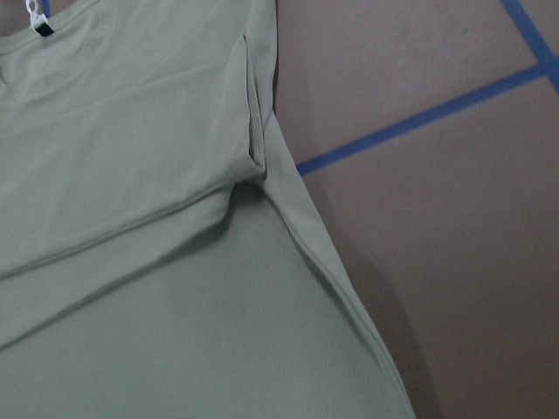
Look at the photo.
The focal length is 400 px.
1. I want to know how far point x=512, y=346 is from the camera. [cm]
roughly 23 centimetres
2. I want to know how far point x=231, y=45 is from the camera. [cm]
roughly 35 centimetres
3. I want to know how far point x=329, y=135 is from the camera. [cm]
roughly 30 centimetres
4. I want to know how far point x=250, y=346 is from the camera. [cm]
roughly 28 centimetres
5. I want to know how far point x=472, y=364 is from the camera. [cm]
roughly 24 centimetres
